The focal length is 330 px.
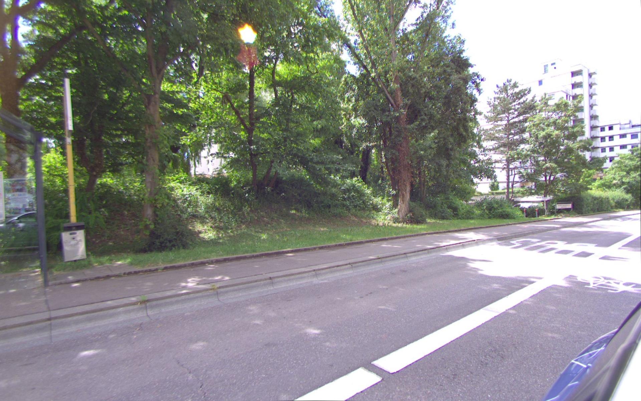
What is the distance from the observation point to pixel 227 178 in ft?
53.6

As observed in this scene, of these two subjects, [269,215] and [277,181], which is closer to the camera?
[269,215]

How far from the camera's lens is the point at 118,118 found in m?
10.3

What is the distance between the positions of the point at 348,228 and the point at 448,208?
45.0 feet

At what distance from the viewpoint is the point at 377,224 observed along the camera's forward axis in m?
15.1

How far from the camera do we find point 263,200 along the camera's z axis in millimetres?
15633

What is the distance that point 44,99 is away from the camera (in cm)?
808

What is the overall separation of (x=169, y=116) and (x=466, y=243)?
10596 mm

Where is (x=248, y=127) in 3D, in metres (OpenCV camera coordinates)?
(-3.17, -3.10, 15.46)

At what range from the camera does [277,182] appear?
17.9m

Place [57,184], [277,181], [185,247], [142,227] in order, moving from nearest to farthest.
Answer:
[142,227] → [185,247] → [57,184] → [277,181]

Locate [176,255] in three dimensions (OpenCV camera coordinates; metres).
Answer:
(-3.06, 1.23, 7.24)

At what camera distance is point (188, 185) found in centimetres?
1352

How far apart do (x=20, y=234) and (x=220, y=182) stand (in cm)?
873

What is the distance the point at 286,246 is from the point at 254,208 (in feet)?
20.8

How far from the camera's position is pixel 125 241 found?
32.1 feet

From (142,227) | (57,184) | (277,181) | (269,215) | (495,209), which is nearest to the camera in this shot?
(142,227)

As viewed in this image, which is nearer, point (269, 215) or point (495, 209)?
point (269, 215)

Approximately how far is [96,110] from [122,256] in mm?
5186

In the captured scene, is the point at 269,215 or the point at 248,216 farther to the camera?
the point at 269,215

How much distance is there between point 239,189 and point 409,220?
8.43 m

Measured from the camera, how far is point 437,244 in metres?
9.44

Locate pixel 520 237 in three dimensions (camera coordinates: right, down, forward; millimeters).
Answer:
(7862, 1490, 12759)
